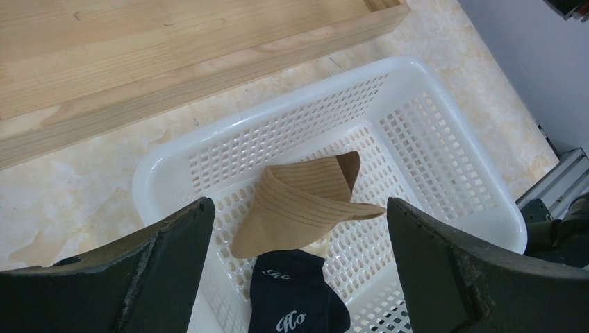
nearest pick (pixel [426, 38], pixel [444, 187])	pixel [444, 187]
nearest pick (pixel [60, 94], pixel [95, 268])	pixel [95, 268]
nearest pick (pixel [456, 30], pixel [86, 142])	pixel [86, 142]
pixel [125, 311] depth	7.6 cm
